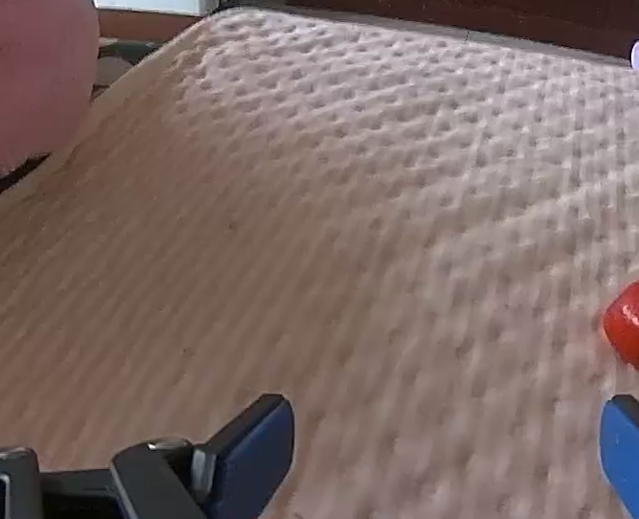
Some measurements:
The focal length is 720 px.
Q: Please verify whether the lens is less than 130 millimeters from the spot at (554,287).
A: No.
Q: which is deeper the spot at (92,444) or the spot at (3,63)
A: The spot at (3,63).
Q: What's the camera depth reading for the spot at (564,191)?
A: 343 millimeters.
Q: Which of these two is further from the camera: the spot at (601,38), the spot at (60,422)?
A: The spot at (601,38).
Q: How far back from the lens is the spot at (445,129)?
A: 392 millimeters.
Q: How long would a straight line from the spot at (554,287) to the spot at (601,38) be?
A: 1556 millimeters.
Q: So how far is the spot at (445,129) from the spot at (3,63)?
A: 237 millimeters.
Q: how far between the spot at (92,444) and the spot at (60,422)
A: 16 millimeters.
